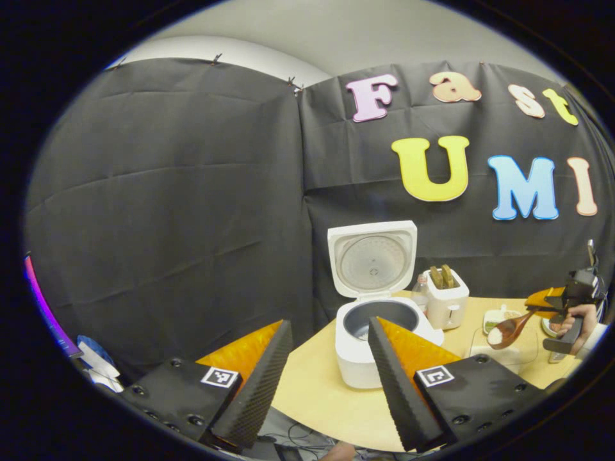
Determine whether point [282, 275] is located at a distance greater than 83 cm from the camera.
yes

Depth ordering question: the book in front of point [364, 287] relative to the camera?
no book in view

